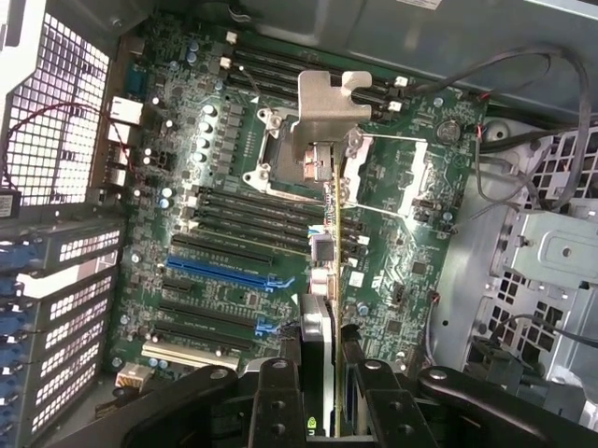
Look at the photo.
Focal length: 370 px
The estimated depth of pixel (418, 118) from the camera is 320mm.
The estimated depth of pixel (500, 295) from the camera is 343mm.
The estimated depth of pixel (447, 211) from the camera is 329mm.
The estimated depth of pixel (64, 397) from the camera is 278mm.
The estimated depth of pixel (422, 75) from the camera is 310mm.
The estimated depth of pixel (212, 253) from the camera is 326mm.
